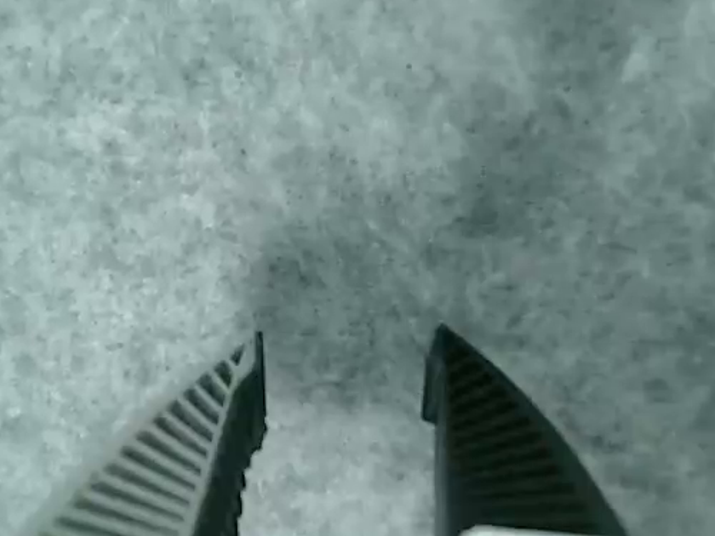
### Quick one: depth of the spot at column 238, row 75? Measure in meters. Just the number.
0.113

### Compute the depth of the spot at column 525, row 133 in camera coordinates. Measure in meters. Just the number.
0.112

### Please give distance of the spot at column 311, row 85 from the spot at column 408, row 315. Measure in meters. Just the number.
0.044

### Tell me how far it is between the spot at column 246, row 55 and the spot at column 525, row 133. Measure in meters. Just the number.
0.050

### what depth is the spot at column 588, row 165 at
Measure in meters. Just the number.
0.112

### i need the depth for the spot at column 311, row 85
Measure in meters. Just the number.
0.112

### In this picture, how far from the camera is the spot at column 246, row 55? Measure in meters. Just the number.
0.112

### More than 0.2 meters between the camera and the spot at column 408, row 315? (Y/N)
N

